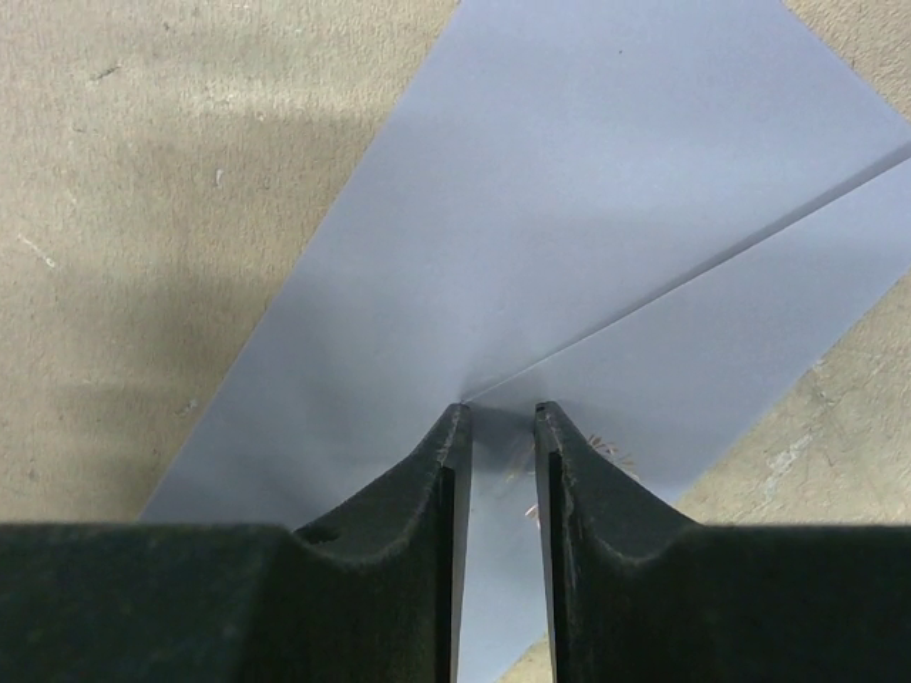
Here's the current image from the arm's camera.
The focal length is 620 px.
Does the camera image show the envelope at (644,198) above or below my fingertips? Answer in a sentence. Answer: The envelope at (644,198) appears above the fingertips in the camera image.
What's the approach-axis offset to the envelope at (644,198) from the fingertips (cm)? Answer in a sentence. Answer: Along where the gripper points, the separation between its tips and the envelope at (644,198) is 3.3cm.
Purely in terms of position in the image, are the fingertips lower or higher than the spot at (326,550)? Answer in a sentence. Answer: The fingertips are higher in the image.
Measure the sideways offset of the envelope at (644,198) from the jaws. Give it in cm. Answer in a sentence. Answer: To be in line with the envelope at (644,198), the fingertips should slide 3.1cm to the right.
